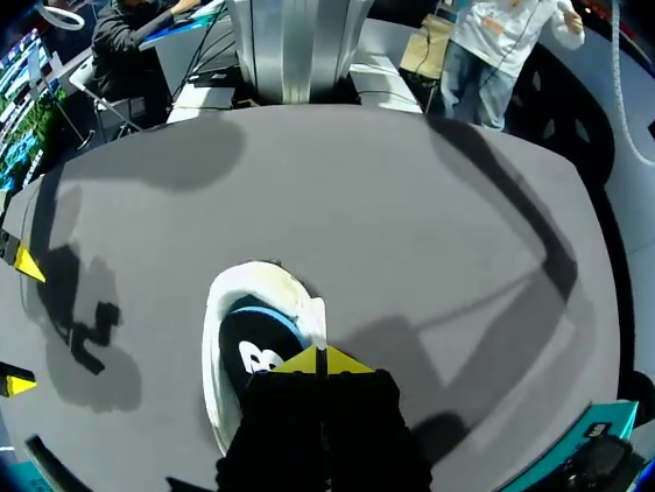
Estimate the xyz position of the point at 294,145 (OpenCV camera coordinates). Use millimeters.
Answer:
(-43, -129, 295)

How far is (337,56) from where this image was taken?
52.8 centimetres

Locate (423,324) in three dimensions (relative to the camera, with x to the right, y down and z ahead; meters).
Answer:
(0.099, 0.080, 0.231)

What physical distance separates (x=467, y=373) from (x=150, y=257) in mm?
376

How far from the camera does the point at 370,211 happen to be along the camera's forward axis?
0.271 metres

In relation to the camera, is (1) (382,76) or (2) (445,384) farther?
(1) (382,76)

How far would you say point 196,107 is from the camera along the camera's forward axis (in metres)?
0.607

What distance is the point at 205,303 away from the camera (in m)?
0.215

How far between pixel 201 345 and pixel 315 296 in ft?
0.403

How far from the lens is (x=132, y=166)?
264 mm

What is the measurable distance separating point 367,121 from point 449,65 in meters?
0.945

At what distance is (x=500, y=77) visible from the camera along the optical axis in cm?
67.1

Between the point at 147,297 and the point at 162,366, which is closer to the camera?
the point at 162,366

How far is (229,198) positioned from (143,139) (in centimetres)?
21.6

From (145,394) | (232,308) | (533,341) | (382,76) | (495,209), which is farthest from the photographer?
(382,76)

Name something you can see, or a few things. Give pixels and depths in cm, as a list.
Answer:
- dark insole (251, 355): 13.3 cm

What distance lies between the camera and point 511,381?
0.211 m

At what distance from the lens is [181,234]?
9.35 inches
